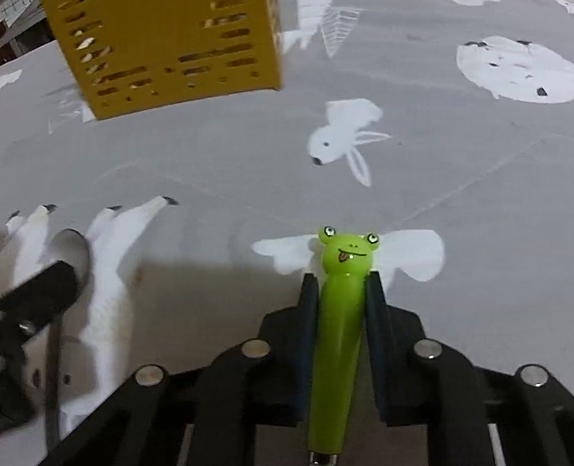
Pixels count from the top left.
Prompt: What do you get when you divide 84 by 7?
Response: Dividing 84 by 7 gives 12.

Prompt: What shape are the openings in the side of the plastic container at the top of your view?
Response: Elongated slots

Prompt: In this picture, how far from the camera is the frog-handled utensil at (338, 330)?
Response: I'd estimate 10.5 centimeters.

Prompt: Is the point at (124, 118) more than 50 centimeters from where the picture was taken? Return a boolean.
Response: false

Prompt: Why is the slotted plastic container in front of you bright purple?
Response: The slotted container isn't purple; it is a yellow or mustard color.

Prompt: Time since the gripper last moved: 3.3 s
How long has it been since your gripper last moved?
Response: It has been 3.3 s since my gripper last moved.

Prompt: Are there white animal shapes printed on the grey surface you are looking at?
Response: Yes, white animal shapes are printed on the grey surface.

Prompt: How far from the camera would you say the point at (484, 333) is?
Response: It's about 11.7 centimeters away.

